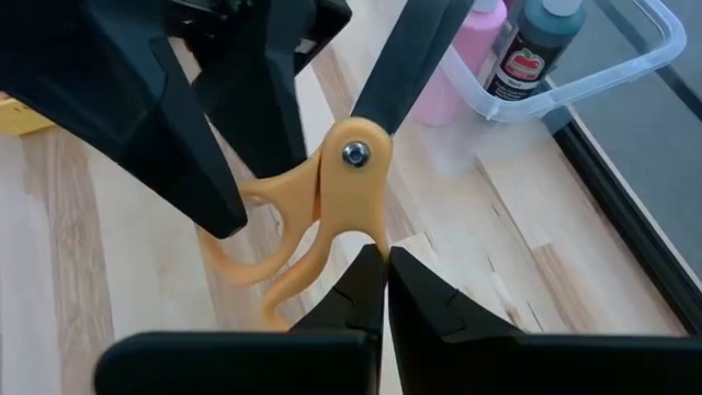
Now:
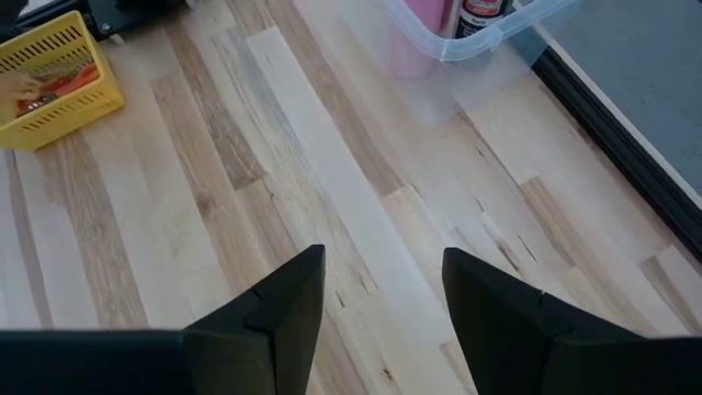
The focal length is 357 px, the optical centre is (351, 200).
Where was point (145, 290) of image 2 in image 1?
[120, 308]
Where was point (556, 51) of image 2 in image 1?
[579, 125]
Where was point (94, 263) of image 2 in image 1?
[66, 270]
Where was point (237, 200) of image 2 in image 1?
hidden
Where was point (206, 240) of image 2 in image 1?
[198, 262]
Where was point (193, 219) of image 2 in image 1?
[187, 237]
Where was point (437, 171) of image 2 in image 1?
[451, 224]
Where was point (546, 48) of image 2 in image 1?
[571, 121]
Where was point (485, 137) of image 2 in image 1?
[502, 196]
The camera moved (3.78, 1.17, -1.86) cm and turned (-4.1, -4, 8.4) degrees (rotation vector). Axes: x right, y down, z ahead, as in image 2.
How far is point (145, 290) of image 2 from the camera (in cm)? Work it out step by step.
Same point in image 1: (120, 308)
Lens distortion: small
With the camera's turn undone = (120, 308) rotated by (4.1, 4, -8.4) degrees = (173, 306)
Disparity in x = 173 - 145 = 28 px
Pixels from centre = 173 - 351 = -178 px
Depth = (focal length * move right - pixels from centre * move ahead) / disparity = (357 * 3.78 - (-178) * (-1.86)) / 28 = (1349.46 - 331.08) / 28 = 1018.38 / 28 = 36.4 cm
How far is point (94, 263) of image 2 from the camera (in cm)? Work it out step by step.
Same point in image 1: (66, 270)
Lens distortion: small
With the camera's turn undone = (66, 270) rotated by (4.1, 4, -8.4) degrees = (119, 277)
Disparity in x = 119 - 94 = 25 px
Pixels from centre = 119 - 351 = -232 px
Depth = (focal length * move right - pixels from centre * move ahead) / disparity = (357 * 3.78 - (-232) * (-1.86)) / 25 = (1349.46 - 431.52) / 25 = 917.94 / 25 = 36.7 cm
